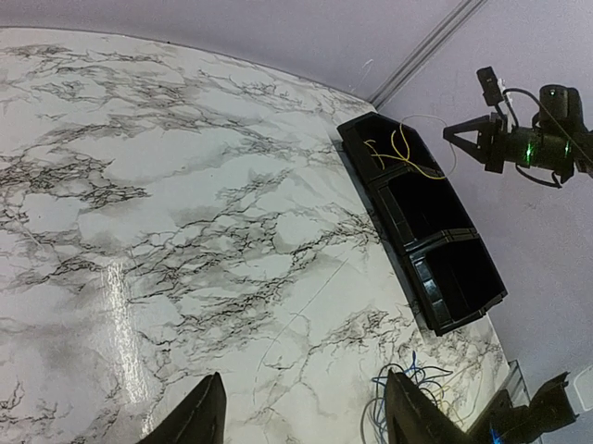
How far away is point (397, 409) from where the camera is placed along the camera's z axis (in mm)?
78

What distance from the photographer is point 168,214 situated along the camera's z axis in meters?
0.282

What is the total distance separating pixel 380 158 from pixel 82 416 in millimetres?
561

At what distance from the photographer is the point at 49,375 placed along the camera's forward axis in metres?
0.155

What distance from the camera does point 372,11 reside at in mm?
532

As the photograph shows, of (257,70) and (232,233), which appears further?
(257,70)

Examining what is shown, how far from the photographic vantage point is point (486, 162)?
395mm

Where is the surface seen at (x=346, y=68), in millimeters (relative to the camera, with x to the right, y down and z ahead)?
(102, -372, 662)

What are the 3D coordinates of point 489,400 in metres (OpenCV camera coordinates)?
(0.310, 0.284, 0.400)

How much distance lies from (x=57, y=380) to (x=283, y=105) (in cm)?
48.8

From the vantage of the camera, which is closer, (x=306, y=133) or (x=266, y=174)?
(x=266, y=174)

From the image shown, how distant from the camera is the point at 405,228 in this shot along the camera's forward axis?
42.4cm

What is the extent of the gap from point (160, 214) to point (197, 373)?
150mm

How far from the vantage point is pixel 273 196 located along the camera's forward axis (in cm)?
37.3

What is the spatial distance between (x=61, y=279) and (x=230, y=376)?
0.523ft

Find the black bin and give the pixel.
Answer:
(494, 296)

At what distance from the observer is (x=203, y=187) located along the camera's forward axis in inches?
12.72
